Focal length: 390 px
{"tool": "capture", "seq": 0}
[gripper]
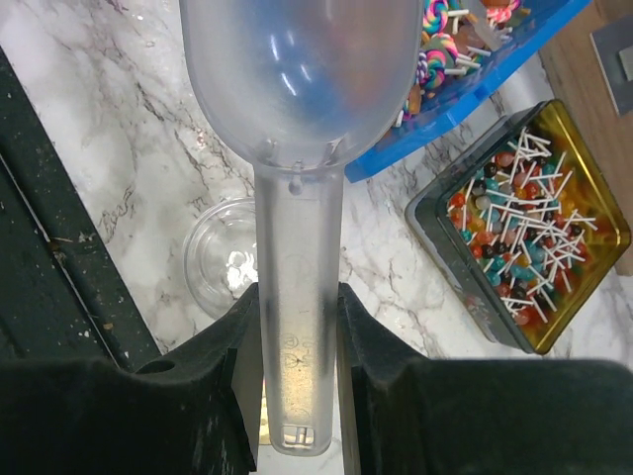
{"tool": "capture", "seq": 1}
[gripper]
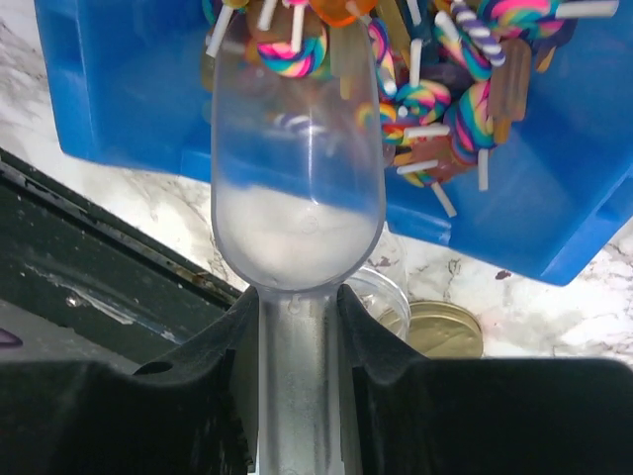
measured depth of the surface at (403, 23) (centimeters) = 13
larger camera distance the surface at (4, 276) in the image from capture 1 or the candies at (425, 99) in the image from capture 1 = surface at (4, 276) in the image from capture 1
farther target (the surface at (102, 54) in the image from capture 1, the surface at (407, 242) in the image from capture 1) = surface at (407, 242) in the image from capture 1
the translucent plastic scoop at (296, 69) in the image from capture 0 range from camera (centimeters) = 10
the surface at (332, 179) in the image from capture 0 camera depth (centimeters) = 10
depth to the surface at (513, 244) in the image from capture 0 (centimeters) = 37
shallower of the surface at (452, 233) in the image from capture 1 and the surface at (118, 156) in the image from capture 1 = surface at (118, 156) in the image from capture 1
